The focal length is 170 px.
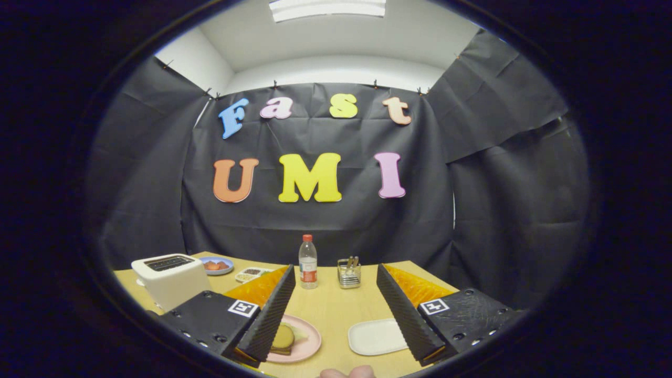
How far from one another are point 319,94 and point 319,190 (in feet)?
2.603

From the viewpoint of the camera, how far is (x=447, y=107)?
2.797 feet

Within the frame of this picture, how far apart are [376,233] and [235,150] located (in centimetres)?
104.1

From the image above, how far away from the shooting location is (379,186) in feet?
3.124

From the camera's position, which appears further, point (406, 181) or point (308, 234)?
point (406, 181)

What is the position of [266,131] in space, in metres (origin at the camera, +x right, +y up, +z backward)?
(-0.475, 0.443, -0.948)

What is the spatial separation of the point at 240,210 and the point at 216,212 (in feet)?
0.572

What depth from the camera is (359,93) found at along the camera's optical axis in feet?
3.435

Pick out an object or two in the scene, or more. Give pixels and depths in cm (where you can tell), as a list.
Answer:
- wire holder (349, 274)
- light wooden counter (330, 309): 34.9 cm
- blue plate (227, 270): 50.0 cm
- pink plate (309, 341)
- small divided dish (252, 274): 52.9 cm
- water bottle (307, 262)

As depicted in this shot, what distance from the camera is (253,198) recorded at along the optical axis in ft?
2.837

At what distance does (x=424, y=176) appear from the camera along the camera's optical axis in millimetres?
955

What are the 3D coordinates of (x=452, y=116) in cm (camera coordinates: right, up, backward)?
(73.7, 57.3, -82.6)

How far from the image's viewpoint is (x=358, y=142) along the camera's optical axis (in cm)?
100.2

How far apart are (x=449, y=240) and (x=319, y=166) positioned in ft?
3.151

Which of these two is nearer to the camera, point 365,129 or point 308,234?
point 308,234

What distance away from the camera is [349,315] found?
1.035 feet

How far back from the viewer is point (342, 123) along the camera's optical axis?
1005 millimetres

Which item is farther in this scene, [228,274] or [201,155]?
[201,155]
